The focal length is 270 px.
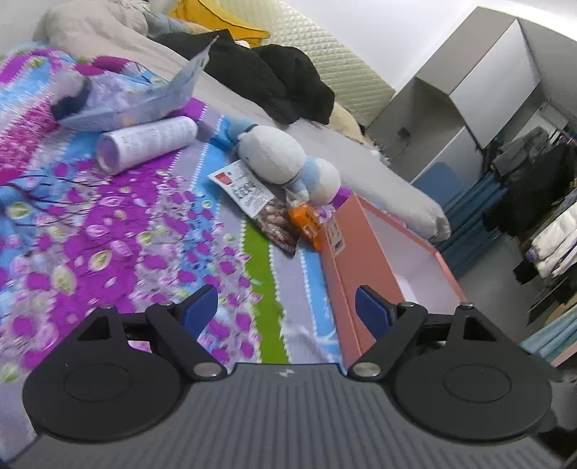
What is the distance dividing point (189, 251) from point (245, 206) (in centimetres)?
14.4

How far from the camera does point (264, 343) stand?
286 millimetres

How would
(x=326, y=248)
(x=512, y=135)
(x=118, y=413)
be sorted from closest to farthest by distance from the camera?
(x=118, y=413) < (x=326, y=248) < (x=512, y=135)

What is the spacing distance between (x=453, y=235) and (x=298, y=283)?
2.510 metres

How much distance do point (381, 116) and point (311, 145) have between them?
164.3cm

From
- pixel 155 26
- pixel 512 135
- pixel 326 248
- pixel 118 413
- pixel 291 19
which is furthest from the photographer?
pixel 512 135

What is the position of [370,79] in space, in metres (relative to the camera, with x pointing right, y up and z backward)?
(0.646, 1.160, -1.845)

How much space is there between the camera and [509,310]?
1707mm

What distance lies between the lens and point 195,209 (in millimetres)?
381

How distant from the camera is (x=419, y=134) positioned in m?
2.126

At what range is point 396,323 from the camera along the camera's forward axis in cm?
8.5

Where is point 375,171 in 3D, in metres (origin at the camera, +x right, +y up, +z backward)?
(0.336, 0.216, -1.006)

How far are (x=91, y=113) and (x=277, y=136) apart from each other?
0.339 meters

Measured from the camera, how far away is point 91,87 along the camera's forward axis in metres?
0.276

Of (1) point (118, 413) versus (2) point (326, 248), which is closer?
(1) point (118, 413)

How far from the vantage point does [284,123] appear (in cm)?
77.4

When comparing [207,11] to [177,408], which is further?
[207,11]

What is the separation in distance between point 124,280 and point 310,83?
91.2cm

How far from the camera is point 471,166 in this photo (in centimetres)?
205.5

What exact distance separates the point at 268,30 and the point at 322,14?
44.0 centimetres

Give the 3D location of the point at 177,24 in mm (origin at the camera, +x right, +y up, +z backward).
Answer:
(-420, 760, -740)

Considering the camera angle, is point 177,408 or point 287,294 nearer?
point 177,408

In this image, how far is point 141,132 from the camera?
12.90 inches
